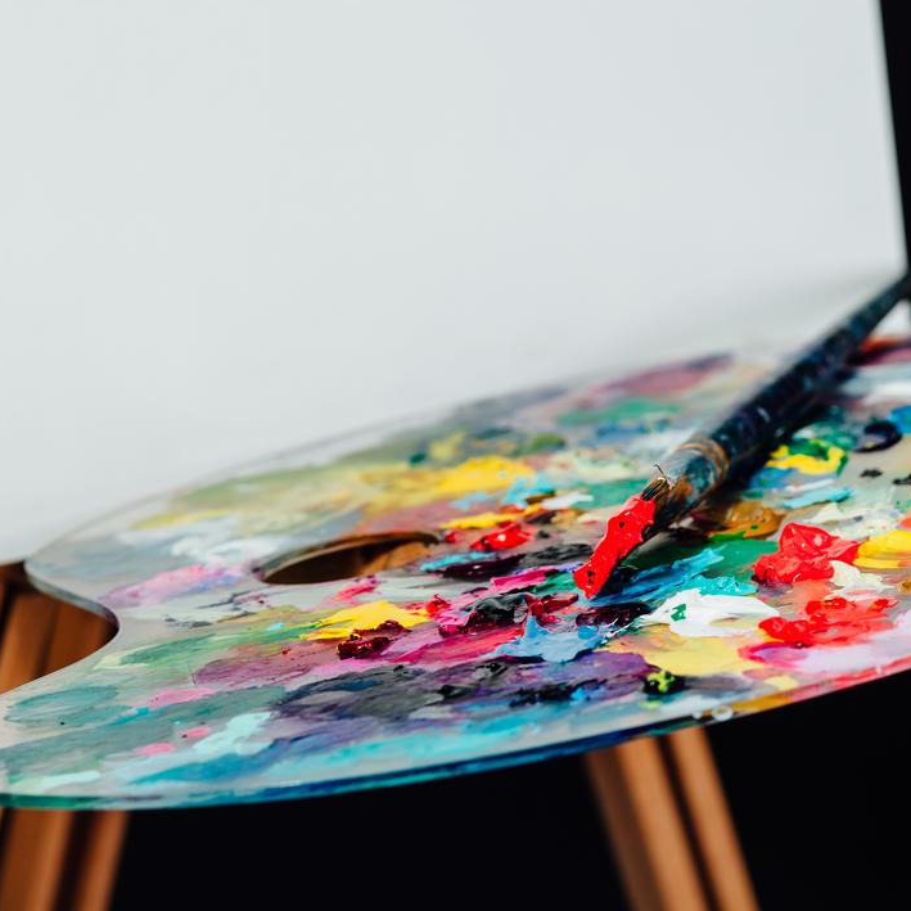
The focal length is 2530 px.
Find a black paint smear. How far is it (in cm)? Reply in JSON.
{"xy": [482, 568], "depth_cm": 71.0}
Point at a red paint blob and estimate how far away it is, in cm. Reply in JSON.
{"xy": [830, 622], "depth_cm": 62.5}
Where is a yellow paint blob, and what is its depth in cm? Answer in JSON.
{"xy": [442, 481], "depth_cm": 82.5}
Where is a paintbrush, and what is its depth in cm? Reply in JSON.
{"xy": [736, 436], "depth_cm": 75.9}
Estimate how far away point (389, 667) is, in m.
0.637
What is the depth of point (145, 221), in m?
0.919
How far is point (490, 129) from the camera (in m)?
1.032
